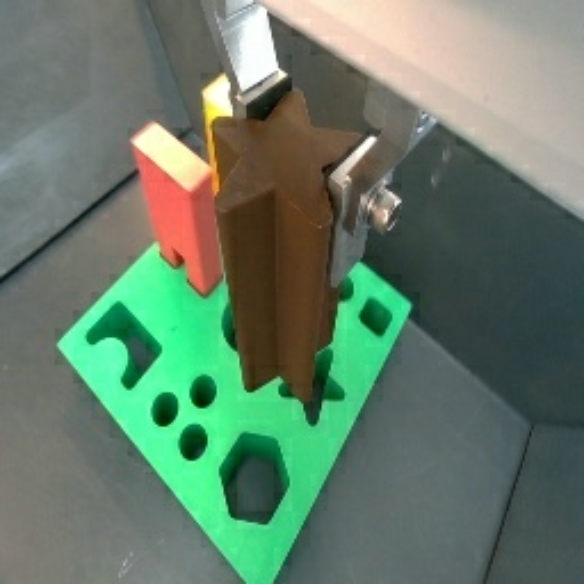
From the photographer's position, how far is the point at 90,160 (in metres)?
0.43

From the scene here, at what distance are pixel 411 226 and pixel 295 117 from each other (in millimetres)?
253

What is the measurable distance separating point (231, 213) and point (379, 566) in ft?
0.92

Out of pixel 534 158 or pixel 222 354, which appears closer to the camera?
pixel 534 158

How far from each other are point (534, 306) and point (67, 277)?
18.41 inches

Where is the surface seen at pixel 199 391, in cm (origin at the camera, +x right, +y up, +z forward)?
(-7.5, -6.5, 31.0)

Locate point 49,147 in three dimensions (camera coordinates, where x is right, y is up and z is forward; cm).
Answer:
(-27.0, 12.4, 40.3)

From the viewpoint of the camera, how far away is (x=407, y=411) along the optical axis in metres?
0.35

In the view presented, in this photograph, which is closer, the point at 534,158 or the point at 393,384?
the point at 534,158

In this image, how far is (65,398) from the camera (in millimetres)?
334

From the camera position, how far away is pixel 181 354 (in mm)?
306

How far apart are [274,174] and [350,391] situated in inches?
8.40

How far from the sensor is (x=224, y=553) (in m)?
0.25

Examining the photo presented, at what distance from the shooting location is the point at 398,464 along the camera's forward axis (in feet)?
1.08

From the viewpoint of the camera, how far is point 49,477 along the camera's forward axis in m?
0.30

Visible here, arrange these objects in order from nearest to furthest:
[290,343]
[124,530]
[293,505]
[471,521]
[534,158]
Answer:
[534,158] → [290,343] → [293,505] → [124,530] → [471,521]

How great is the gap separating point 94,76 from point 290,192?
0.43 metres

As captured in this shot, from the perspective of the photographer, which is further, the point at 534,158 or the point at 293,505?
the point at 293,505

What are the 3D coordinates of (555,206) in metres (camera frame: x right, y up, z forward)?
(0.209, 0.050, 0.273)

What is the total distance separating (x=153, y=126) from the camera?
0.906 feet

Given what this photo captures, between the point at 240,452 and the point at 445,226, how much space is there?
245 mm

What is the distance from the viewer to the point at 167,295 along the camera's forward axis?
1.086 ft

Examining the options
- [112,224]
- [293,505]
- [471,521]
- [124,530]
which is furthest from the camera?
[112,224]
